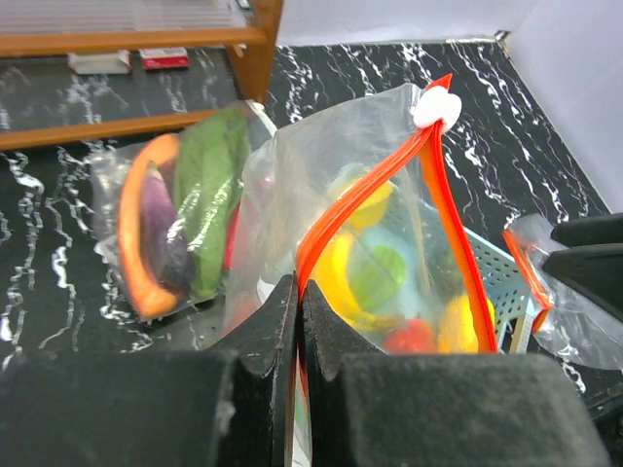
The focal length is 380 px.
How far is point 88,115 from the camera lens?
539 mm

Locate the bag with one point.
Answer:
(370, 185)

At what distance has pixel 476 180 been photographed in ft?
2.159

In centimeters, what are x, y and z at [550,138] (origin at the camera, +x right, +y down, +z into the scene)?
(49.3, -19.5, 75.5)

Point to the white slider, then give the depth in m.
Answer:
(437, 107), 0.139 m

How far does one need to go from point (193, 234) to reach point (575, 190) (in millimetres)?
696

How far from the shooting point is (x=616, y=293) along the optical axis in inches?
7.67

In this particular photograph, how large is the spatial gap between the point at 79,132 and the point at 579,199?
32.85 inches

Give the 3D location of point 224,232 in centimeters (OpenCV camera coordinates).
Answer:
(-9.6, -0.5, 45.8)

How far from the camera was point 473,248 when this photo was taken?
50.8cm

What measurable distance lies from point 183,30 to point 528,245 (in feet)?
1.776

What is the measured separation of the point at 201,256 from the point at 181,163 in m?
0.133

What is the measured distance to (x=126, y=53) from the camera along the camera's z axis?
57.6 cm

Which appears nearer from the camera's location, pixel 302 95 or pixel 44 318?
pixel 44 318

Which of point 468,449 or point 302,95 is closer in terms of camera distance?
point 468,449

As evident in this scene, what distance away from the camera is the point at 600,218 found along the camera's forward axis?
265mm

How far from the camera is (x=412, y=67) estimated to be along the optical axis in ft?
2.467

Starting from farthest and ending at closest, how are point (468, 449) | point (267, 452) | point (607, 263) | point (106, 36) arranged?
1. point (106, 36)
2. point (607, 263)
3. point (267, 452)
4. point (468, 449)

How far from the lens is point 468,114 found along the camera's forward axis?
2.392 feet

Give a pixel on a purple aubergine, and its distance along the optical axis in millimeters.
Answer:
(161, 219), 429 millimeters
